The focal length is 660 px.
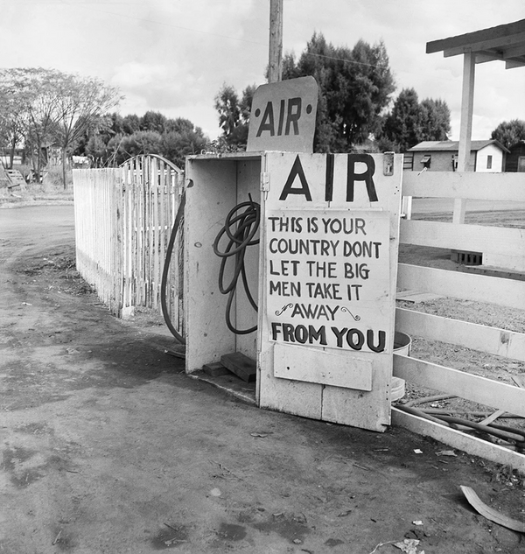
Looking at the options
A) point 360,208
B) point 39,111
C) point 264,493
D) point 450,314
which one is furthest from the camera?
point 39,111

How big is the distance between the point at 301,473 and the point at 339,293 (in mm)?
1271

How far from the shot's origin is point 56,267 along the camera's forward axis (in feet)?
42.0

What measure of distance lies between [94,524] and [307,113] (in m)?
3.16

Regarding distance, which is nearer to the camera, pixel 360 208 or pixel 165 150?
pixel 360 208

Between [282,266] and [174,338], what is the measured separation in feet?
9.22

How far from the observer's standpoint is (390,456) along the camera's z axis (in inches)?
163

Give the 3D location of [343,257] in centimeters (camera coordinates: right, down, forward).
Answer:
(55, -13, 450)

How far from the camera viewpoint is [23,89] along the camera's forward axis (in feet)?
160

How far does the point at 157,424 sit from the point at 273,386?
2.90ft

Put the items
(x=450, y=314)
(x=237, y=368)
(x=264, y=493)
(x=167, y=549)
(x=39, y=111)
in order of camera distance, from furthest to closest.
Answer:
1. (x=39, y=111)
2. (x=450, y=314)
3. (x=237, y=368)
4. (x=264, y=493)
5. (x=167, y=549)

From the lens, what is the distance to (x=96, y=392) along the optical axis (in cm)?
532

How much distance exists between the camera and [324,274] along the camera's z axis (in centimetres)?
459

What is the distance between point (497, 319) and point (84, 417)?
5.56 meters

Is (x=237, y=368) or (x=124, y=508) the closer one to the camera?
(x=124, y=508)

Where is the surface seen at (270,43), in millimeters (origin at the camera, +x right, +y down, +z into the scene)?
(194, -5456, 15367)

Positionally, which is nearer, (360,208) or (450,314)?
(360,208)

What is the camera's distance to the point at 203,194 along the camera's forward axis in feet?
18.9

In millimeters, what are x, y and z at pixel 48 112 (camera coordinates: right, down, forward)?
(-16368, -12585, 50344)

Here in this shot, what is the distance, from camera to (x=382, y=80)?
54.4m

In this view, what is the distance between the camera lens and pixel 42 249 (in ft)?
50.0

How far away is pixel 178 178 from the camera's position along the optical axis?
22.7ft

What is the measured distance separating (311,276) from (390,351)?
762 millimetres
